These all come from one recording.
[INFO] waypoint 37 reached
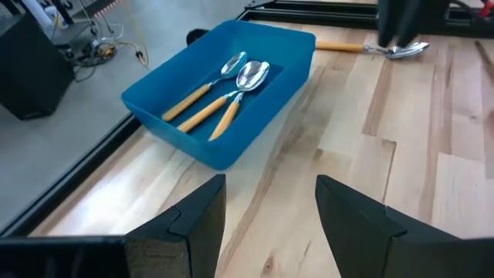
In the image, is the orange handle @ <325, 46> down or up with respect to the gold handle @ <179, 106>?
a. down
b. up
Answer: b. up
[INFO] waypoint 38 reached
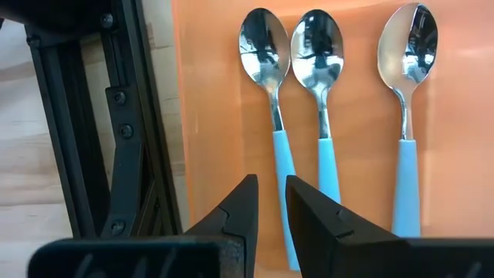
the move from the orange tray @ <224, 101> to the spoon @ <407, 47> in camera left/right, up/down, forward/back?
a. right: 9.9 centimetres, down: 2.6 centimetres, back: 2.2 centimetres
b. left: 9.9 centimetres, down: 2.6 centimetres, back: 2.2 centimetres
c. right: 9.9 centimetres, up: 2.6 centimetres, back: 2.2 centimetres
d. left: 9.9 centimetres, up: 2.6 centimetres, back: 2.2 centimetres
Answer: c. right: 9.9 centimetres, up: 2.6 centimetres, back: 2.2 centimetres
